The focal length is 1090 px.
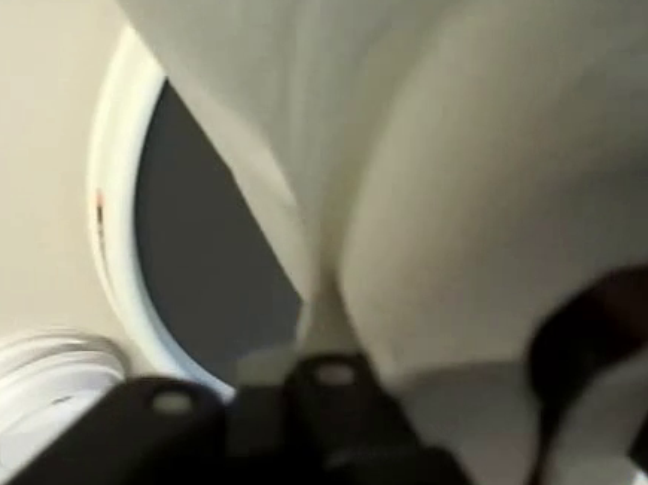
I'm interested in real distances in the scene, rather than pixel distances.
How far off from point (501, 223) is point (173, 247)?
0.402 metres

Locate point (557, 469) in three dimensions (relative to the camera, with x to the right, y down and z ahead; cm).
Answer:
(3.2, 3.1, 15.1)

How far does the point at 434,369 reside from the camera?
13.4 cm

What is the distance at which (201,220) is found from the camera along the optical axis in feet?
1.673

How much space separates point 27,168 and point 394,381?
0.365 m

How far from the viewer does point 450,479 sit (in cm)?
10.0

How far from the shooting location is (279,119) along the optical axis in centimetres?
14.6

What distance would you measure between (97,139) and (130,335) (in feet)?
0.444

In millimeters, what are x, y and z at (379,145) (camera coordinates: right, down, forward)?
(7, -12, 133)

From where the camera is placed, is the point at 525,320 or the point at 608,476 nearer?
the point at 525,320

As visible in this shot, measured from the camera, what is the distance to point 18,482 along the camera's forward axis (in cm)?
10.5

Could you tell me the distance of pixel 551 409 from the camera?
0.143 meters

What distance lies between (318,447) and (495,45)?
50 mm

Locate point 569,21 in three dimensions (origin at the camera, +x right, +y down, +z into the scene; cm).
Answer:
(2.8, -2.5, 12.4)

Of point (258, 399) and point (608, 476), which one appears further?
point (608, 476)

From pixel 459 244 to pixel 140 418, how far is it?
0.040 metres

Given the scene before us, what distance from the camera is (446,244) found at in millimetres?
125

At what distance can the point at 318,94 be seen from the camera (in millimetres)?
140

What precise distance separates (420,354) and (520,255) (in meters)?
0.018

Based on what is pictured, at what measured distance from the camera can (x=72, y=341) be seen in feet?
1.787
